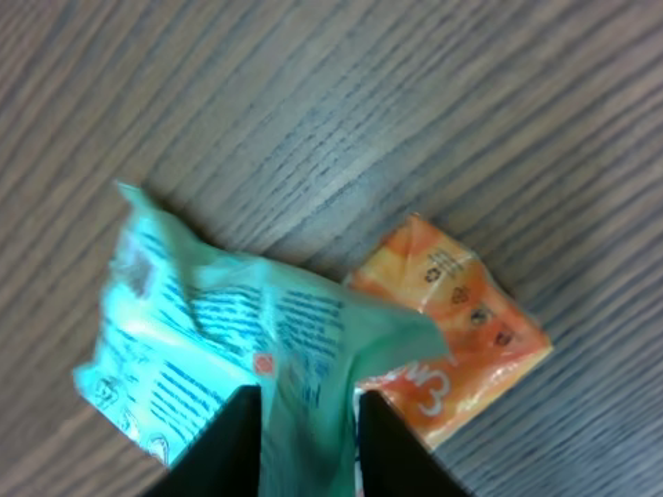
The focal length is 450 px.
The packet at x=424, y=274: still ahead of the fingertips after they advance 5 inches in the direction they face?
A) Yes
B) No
B) No
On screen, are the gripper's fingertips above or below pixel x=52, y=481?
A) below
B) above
B) above
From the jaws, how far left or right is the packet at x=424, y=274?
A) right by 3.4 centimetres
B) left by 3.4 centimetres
A) right by 3.4 centimetres
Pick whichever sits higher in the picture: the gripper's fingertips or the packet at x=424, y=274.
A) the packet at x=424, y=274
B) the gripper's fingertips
A) the packet at x=424, y=274
